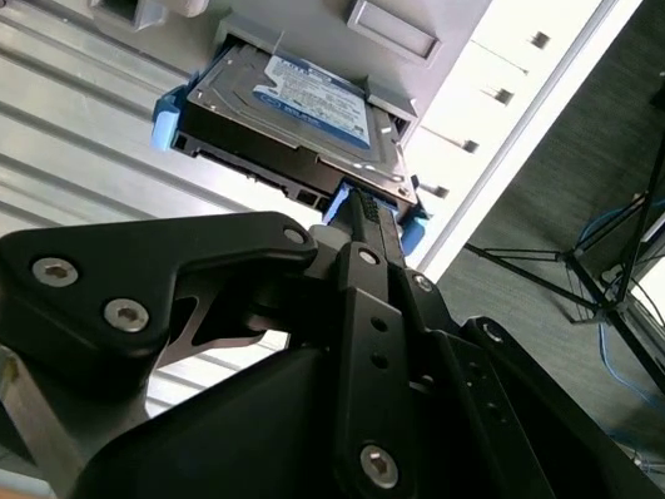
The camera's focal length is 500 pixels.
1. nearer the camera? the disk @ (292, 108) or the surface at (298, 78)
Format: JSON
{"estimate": "disk @ (292, 108)"}
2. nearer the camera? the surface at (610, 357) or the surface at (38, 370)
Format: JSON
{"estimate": "surface at (38, 370)"}
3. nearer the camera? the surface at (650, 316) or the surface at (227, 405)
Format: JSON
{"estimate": "surface at (227, 405)"}
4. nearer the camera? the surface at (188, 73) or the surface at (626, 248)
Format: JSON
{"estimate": "surface at (188, 73)"}
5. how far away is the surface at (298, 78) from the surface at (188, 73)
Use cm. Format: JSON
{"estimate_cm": 10.0}
